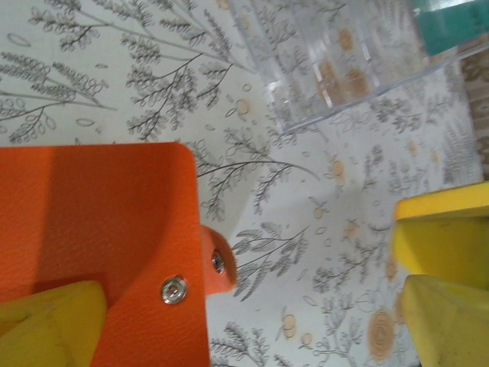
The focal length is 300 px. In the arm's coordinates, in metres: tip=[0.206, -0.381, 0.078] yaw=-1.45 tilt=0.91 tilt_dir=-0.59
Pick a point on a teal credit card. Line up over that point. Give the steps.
Teal credit card: at (448, 23)
Going straight down, the gripper lands at: (170, 276)
Gap right in the picture ≈ 0.130 m
Gap up in the picture ≈ 0.143 m
Picture right, in the arm's axes = (cos(yaw), sin(yaw)) = (cos(-1.45), sin(-1.45)) = (0.121, -0.993)
Picture up, in the arm's axes = (-sin(yaw), cos(yaw)) = (0.993, 0.121)
Move = gap right · picture right + gap up · picture up = 0.130 · (0.121, -0.993) + 0.143 · (0.993, 0.121) = (0.158, -0.112) m
New position = tip + move = (0.206, -0.381) + (0.158, -0.112) = (0.364, -0.493) m
Distance to move = √(0.158² + (-0.112)²) = 0.194 m
Lined up before the move (within 0.02 m)? 0.194 ≥ 0.02, so no
